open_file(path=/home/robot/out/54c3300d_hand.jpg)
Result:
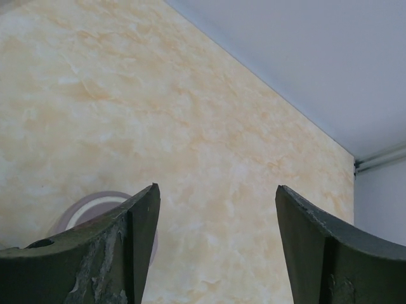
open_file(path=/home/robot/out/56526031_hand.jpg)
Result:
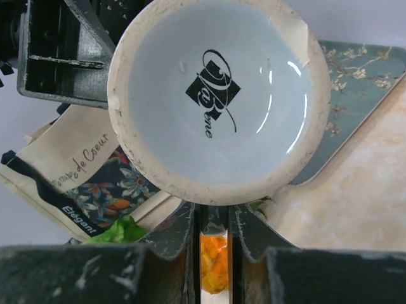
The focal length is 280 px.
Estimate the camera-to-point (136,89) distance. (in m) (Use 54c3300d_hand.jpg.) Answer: Depth: 0.397 m.
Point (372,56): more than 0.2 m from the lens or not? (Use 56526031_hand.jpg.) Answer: Yes.
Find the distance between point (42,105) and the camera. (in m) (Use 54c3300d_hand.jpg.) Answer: Roughly 0.325 m from the viewpoint.
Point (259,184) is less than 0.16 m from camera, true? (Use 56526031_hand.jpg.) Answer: Yes.
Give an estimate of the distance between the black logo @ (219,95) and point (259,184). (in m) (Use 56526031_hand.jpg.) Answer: Straight line: 0.031 m.
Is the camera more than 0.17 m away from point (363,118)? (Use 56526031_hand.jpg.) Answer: Yes.
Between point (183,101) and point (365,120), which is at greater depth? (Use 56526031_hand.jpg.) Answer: Point (365,120) is deeper.
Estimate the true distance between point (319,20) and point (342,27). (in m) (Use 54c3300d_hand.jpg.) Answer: ~0.041 m
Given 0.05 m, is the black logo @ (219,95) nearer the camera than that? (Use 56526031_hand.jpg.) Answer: No.
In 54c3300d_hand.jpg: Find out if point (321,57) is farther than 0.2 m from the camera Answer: Yes.
